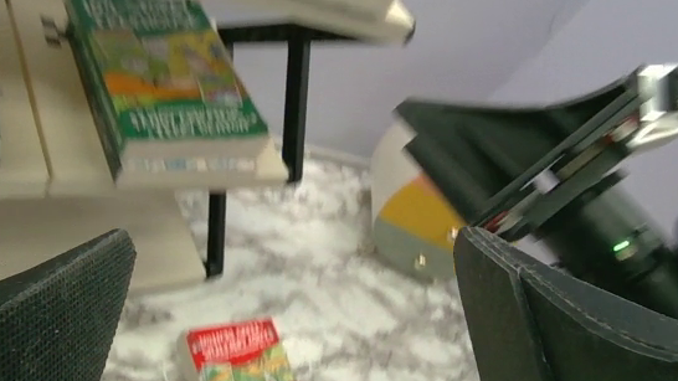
> Measure the sideways offset of the green book near <176, 116> from the jaws. Reply in plain English.
That's 108 mm to the left.
> How much more must the gripper move forward for its fingers to be level with the green book near <176, 116>? Reply in plain English.
240 mm forward.
